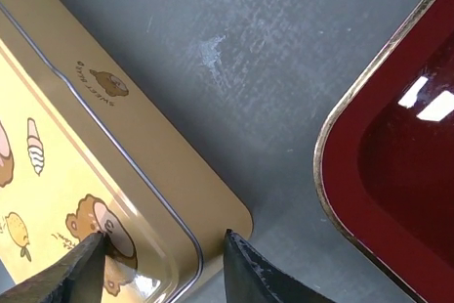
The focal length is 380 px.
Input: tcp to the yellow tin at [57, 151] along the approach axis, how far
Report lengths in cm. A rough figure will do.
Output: About 3 centimetres
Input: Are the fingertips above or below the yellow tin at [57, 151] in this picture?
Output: Below
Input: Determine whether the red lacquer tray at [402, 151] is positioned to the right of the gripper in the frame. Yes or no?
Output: Yes
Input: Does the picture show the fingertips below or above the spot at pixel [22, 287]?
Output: Above
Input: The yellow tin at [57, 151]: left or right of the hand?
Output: Left
